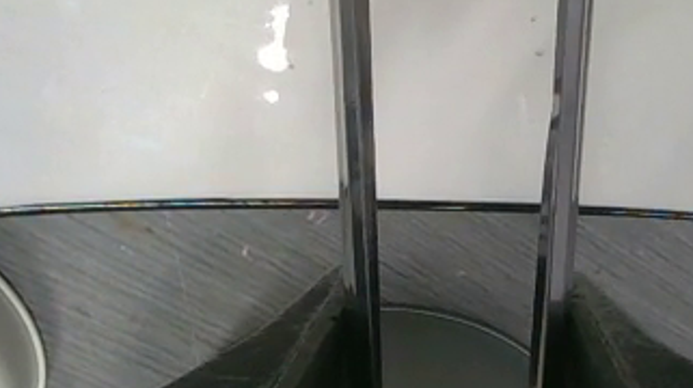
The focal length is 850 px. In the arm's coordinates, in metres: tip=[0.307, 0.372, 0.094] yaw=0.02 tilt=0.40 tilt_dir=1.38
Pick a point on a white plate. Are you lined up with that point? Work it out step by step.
White plate: at (104, 33)
Where the gripper would land: (438, 135)
Error right in the image: about -0.072 m
Error up in the image: about 0.027 m
Image right, in the arm's axes = (cos(yaw), sin(yaw)) = (cos(0.02), sin(0.02)) = (1.000, 0.020)
Image up, in the arm's axes = (-sin(yaw), cos(yaw)) = (-0.020, 1.000)
Move = error right * image right + error up * image up = -0.072 * (1.000, 0.020) + 0.027 * (-0.020, 1.000) = (-0.073, 0.026) m
Target = tip + move = (0.307, 0.372) + (-0.073, 0.026) = (0.234, 0.398) m
Length of the move = sqrt((-0.073)^2 + 0.026^2) = 0.077 m
Lined up (within 0.02 m)? 0.077 >= 0.02, so no
